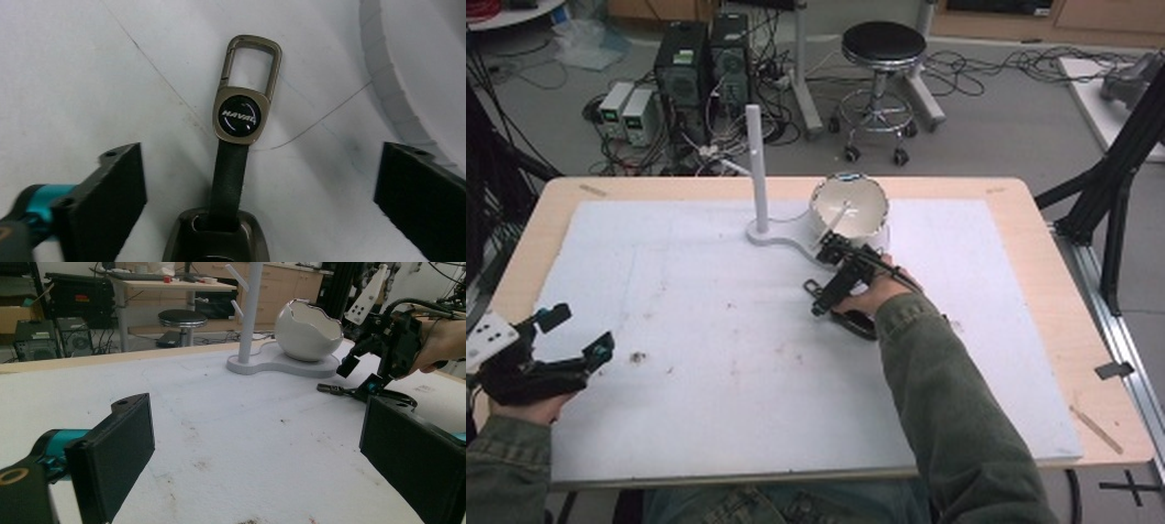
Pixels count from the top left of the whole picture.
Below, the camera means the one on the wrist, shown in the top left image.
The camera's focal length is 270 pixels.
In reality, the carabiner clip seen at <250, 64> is 2 centimetres wide.
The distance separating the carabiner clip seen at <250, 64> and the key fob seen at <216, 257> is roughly 7 centimetres.
